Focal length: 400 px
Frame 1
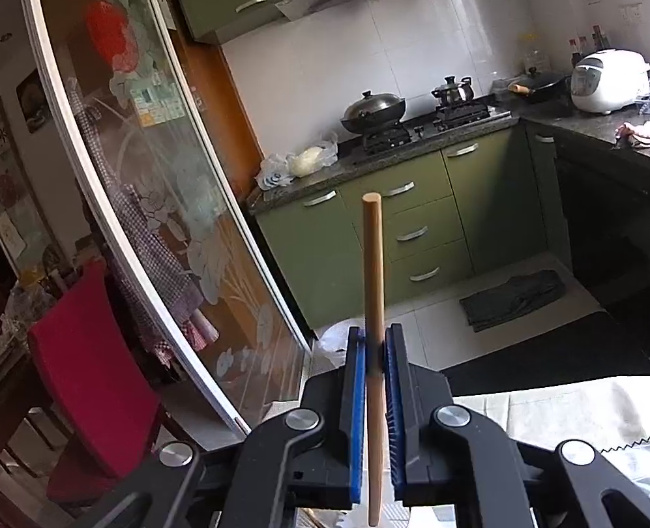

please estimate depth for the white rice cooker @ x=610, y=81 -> 1.015 meters
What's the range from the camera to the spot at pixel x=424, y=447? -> 0.075 meters
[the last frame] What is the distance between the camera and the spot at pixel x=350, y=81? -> 2.010 meters
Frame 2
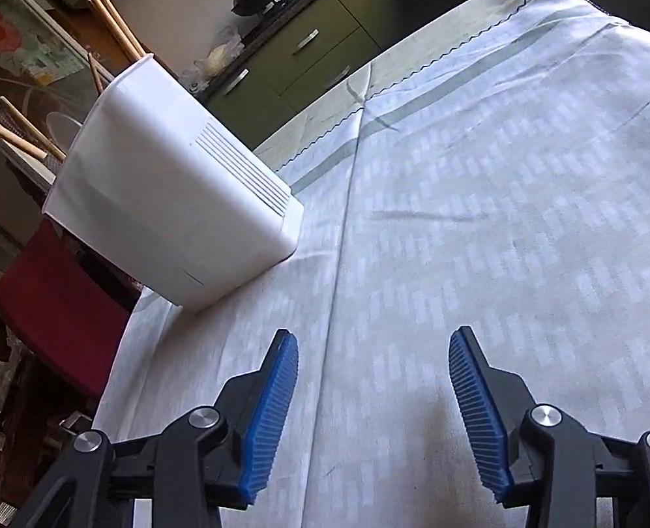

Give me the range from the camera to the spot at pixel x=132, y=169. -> 0.218 meters
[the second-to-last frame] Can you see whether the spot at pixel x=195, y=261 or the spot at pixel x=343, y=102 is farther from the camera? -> the spot at pixel x=343, y=102
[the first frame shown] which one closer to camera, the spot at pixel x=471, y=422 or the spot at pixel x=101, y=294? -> the spot at pixel x=471, y=422
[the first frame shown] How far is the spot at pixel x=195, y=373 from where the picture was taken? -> 1.026 meters
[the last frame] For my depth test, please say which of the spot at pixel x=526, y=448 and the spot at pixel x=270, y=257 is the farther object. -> the spot at pixel x=270, y=257
